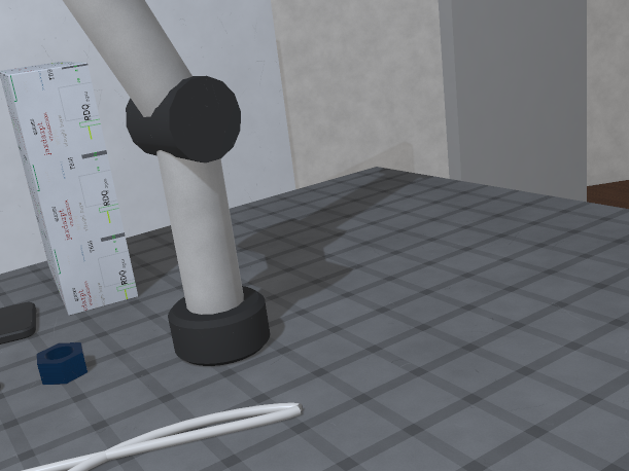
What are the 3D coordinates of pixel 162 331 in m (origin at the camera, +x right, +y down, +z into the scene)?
(-0.122, 0.077, 0.561)

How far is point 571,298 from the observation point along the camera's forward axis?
53.1 centimetres

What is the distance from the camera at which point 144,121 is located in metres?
0.458

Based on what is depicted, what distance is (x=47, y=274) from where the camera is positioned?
29.04 inches

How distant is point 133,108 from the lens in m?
0.468

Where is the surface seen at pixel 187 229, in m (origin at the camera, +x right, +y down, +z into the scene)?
(-0.086, -0.004, 0.476)

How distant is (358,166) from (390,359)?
2447 mm

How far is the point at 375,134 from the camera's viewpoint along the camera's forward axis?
2.861 metres

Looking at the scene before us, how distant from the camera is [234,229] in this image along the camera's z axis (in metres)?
0.809

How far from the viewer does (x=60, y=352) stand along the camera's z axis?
1.690ft

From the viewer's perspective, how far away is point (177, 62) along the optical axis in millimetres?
444

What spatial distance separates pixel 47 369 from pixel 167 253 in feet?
0.905

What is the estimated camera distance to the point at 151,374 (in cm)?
49.2

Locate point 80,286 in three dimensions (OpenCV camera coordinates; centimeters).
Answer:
(-20.6, 4.5, 61.5)
